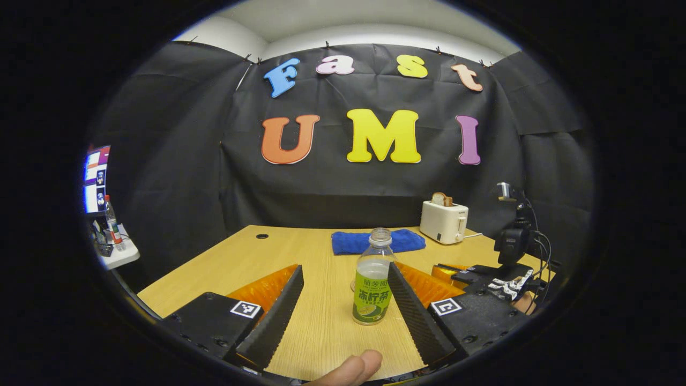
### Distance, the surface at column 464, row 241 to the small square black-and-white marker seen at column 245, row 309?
28.8 inches

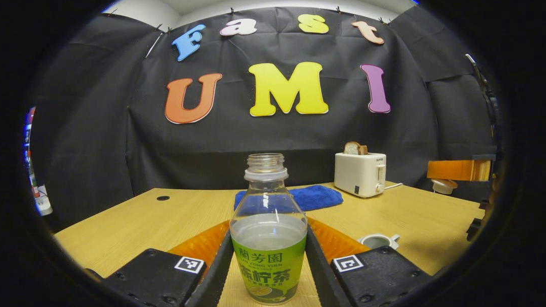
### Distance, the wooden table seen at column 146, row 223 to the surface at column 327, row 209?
18.9 inches

